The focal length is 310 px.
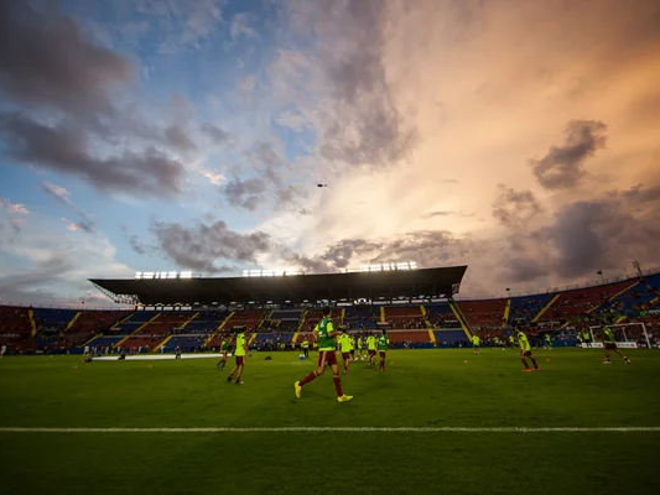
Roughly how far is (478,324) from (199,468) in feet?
189

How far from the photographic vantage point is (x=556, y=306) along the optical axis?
5291 cm

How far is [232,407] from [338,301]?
2262 inches

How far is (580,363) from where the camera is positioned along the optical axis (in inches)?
639

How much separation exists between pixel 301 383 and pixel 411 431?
3.82 meters

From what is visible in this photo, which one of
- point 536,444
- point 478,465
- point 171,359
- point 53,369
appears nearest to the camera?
point 478,465

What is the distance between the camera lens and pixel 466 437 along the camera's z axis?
15.2 ft

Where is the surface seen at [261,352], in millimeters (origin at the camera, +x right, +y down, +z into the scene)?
(-9221, 14281, 42059)

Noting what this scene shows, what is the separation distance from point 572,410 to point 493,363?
12999 mm

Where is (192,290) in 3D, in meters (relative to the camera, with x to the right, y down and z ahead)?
(-25.90, 8.29, 58.66)

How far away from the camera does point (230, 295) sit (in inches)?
2420

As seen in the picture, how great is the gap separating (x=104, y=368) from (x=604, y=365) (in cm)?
2777

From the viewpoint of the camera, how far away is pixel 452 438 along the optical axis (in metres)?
4.57

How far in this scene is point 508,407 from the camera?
256 inches

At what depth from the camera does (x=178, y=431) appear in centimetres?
520

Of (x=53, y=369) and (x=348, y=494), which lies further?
(x=53, y=369)

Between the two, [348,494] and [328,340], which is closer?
[348,494]

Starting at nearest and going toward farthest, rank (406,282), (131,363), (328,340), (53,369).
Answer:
(328,340), (53,369), (131,363), (406,282)

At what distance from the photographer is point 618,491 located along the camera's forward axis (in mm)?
2950

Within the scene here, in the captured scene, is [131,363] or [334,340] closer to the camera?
[334,340]

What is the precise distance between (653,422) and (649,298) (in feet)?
171

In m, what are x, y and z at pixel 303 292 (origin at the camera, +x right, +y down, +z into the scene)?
(-5.10, 9.01, 60.52)

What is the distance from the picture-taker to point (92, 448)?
4378 mm
